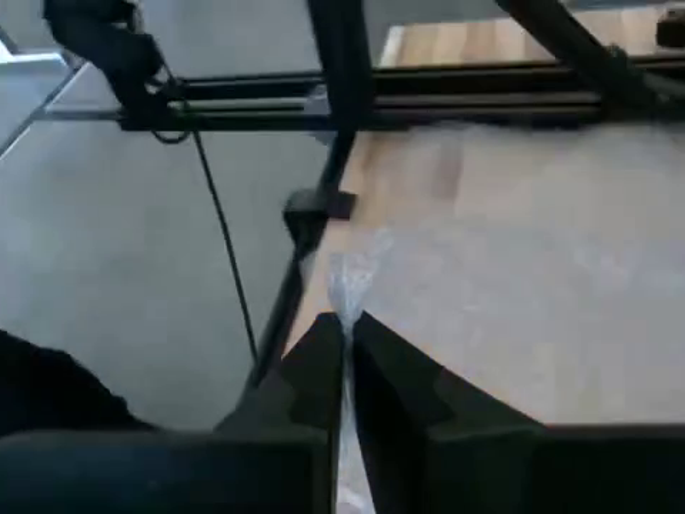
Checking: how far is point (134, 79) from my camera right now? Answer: about 473 millimetres
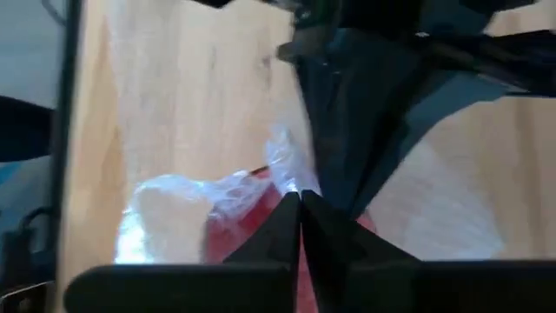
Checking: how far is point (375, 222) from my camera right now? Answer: about 243 millimetres
